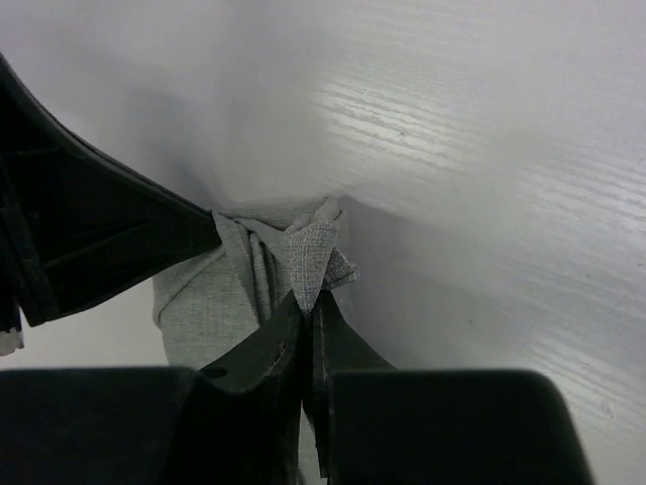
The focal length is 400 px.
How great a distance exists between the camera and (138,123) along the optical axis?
0.224m

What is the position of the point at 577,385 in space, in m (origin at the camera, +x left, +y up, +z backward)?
(-0.103, -0.057, -0.160)

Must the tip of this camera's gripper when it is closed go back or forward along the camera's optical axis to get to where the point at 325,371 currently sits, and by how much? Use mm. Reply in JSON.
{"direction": "back", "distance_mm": 74}

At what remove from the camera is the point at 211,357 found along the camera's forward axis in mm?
211

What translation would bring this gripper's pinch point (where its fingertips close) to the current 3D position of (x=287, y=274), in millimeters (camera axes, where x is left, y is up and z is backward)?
(13, 5, -47)

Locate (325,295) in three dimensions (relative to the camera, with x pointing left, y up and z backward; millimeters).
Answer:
(0, -17, -133)

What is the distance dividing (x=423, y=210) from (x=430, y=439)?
149mm

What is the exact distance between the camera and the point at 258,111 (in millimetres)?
194

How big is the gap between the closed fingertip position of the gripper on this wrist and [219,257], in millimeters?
70

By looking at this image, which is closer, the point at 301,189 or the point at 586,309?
the point at 586,309

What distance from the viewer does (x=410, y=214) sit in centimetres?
17.4

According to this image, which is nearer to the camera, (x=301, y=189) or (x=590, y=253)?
(x=590, y=253)

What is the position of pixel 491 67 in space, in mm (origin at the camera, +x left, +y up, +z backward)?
(-64, 68, -151)

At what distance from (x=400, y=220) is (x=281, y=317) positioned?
85 millimetres

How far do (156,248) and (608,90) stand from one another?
18.6cm

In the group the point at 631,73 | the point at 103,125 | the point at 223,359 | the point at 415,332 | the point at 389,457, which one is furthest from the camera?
the point at 103,125

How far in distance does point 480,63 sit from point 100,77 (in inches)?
8.15

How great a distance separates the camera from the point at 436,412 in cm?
3.2

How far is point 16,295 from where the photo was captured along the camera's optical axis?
0.134 metres

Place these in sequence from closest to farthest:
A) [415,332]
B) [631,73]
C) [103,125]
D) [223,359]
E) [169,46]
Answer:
[223,359] → [631,73] → [415,332] → [169,46] → [103,125]

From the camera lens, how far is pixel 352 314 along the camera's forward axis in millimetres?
193

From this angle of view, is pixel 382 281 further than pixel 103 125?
No

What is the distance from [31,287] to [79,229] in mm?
25

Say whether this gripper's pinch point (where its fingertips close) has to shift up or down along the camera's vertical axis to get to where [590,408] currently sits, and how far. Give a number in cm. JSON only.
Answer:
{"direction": "down", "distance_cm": 4.7}

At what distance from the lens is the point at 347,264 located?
13.7cm

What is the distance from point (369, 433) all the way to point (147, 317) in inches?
9.85

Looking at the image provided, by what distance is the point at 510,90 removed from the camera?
150 millimetres
